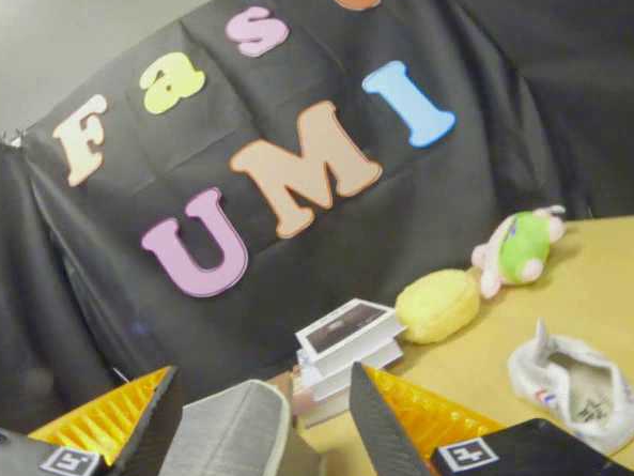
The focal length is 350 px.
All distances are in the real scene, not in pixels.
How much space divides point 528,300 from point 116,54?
5.192ft

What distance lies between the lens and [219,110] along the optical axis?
103.8 cm

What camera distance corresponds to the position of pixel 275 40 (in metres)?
1.023

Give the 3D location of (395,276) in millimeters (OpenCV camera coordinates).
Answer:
(236, 131, 1029)

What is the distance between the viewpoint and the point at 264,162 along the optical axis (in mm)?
1037

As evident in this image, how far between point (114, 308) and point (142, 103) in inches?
33.15

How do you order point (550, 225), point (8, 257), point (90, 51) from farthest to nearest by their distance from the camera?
point (90, 51)
point (8, 257)
point (550, 225)

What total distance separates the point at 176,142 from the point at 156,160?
0.099 m

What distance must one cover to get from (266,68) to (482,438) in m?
1.202

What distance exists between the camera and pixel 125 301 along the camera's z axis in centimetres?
103.0

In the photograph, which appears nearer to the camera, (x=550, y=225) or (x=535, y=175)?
(x=550, y=225)

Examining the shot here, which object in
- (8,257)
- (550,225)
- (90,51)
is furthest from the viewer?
(90,51)

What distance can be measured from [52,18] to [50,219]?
2.924ft

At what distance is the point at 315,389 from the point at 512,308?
1.271 feet

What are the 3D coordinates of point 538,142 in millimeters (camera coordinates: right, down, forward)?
(729, -342, 930)

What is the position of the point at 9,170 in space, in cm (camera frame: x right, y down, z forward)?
(-119.5, -31.1, 95.9)

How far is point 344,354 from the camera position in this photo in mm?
548

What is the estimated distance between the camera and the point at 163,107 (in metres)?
1.052

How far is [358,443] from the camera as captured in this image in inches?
16.45

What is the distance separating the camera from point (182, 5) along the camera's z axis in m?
0.987

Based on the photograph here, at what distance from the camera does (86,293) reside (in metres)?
1.026

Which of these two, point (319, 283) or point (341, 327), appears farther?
point (319, 283)

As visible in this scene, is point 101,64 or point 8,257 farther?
point 101,64
